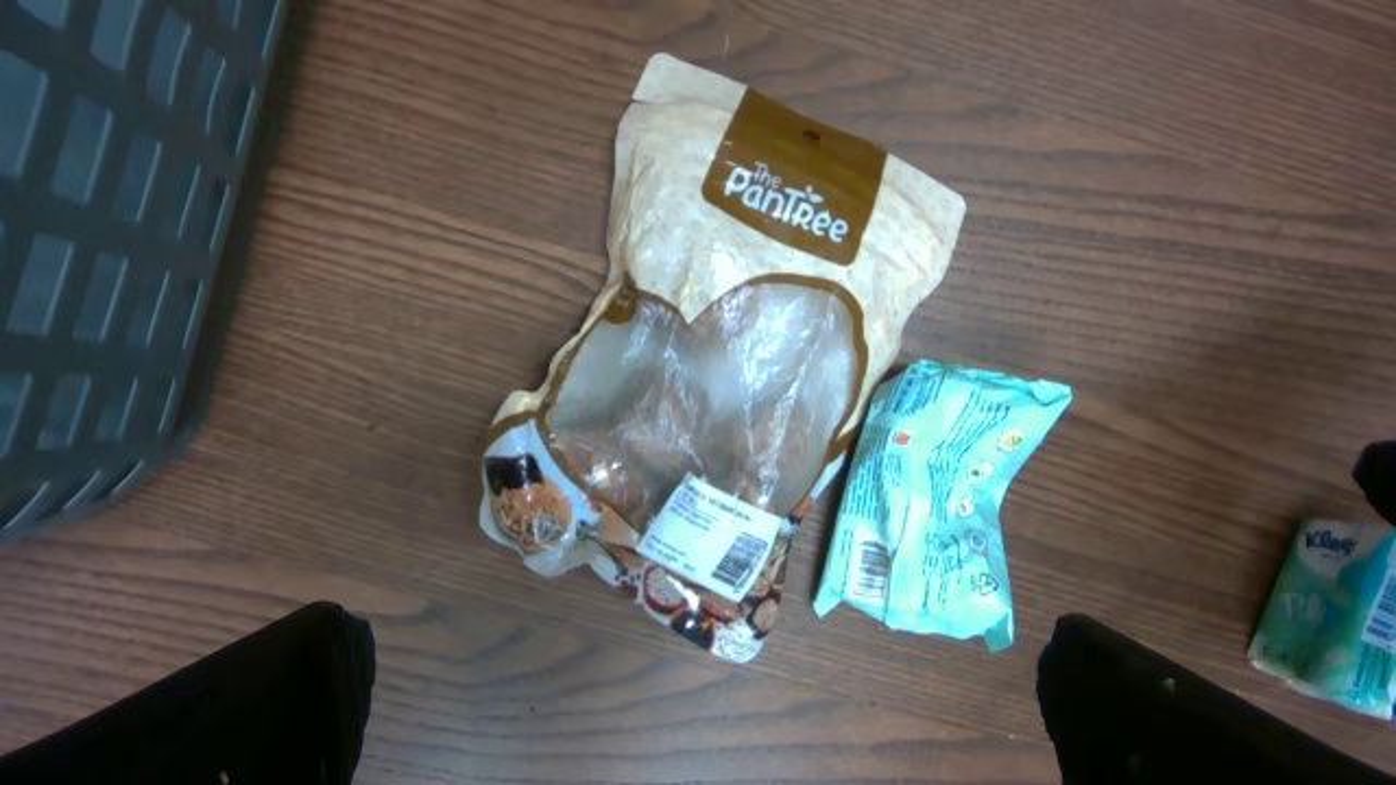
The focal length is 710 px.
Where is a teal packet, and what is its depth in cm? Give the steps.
Location: (963, 421)
Edge pixels: (911, 630), (973, 369)
Apparent span = sqrt((973 - 911)^2 + (630 - 369)^2) = 268 px
Actual span ≈ 11.2 cm
Distance from the camera = focal length * actual span / apparent span = 710 * 11.2 / 268 = 29.7 cm
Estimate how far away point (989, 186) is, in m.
0.325
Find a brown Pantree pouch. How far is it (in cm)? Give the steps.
Location: (662, 459)
Edge pixels: (602, 579), (816, 124)
Apparent span = sqrt((816 - 602)^2 + (579 - 124)^2) = 503 px
Actual span ≈ 21.1 cm
Distance from the camera = focal length * actual span / apparent span = 710 * 21.1 / 503 = 29.8 cm
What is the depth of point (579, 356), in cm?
28.2
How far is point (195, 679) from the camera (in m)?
0.070
